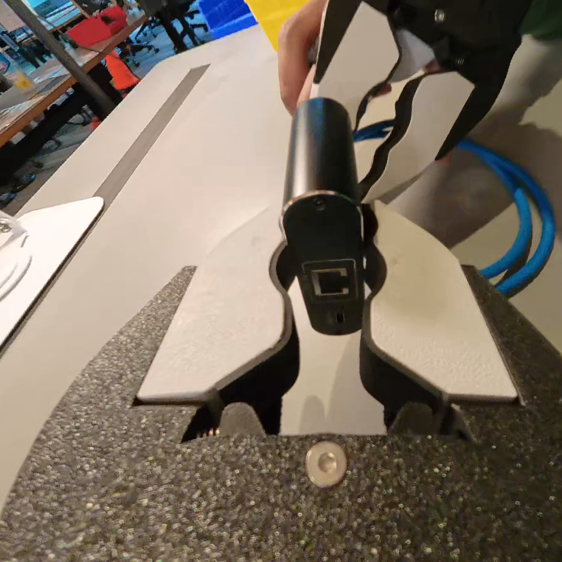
(1) Need depth of the spot at pixel [412, 38] from the camera. Use a full sentence.
Solution: The distance between the lens and the spot at pixel [412, 38] is 14.3 centimetres.
(2) What's the distance from my viewpoint to the spot at pixel [185, 229]? Use a full sentence.
Solution: The distance between the lens and the spot at pixel [185, 229] is 31.8 centimetres.
(3) For the log: distance between the spot at pixel [4, 341] and the spot at pixel [266, 262]? Use a full sentence.
Solution: The actual distance between the spot at pixel [4, 341] and the spot at pixel [266, 262] is close to 33.4 centimetres.
(4) The spot at pixel [266, 262] — depth? Use a full sentence.
Solution: Measured from the camera, the spot at pixel [266, 262] is 9.7 centimetres away.
